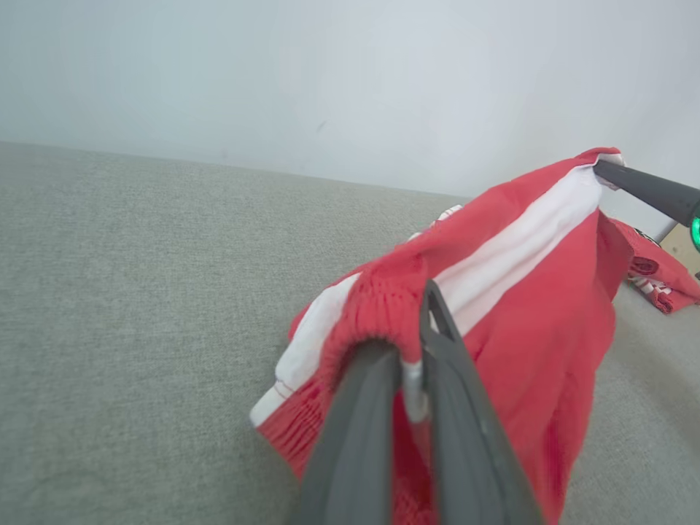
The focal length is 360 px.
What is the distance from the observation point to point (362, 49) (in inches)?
18.44

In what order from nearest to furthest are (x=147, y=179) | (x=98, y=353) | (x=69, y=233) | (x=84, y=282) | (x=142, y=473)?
1. (x=142, y=473)
2. (x=98, y=353)
3. (x=84, y=282)
4. (x=69, y=233)
5. (x=147, y=179)

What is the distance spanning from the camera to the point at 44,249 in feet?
0.625

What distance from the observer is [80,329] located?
0.161 meters

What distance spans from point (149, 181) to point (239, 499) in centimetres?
22.3

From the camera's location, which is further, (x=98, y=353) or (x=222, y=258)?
(x=222, y=258)

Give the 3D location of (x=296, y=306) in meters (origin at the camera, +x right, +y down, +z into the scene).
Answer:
(-0.030, 0.025, 0.203)

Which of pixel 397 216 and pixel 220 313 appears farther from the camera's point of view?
pixel 397 216

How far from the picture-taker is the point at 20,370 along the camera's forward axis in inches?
5.57

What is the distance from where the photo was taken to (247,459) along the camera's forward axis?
0.138 meters

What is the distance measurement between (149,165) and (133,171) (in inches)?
0.60

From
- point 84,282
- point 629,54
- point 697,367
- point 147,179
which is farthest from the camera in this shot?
point 629,54

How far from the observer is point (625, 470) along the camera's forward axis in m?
0.182

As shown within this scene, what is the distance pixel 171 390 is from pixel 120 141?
0.413m

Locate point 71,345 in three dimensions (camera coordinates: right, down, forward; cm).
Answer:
(-11.4, 3.4, 15.4)

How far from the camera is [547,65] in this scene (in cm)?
56.3

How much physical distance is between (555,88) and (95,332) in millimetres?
730

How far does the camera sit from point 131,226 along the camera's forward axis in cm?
22.1

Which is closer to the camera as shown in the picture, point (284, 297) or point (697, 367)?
point (284, 297)

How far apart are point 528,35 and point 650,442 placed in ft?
1.889

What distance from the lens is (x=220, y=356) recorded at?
0.549 ft

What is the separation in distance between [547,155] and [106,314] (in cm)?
77.1

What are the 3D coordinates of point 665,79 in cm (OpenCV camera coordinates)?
(65.8, -38.8, 65.5)
